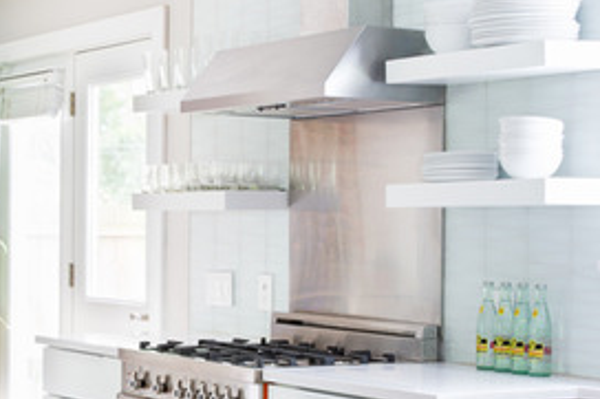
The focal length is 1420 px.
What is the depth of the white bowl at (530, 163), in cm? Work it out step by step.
Edges: (498, 159), (562, 161)
Physical size ≈ 16.8 cm
Apparent size = √((562 - 498)² + (161 - 159)²) = 64 px
Depth = focal length · physical size / apparent size = 1420 · 16.8 / 64 = 372.8 cm
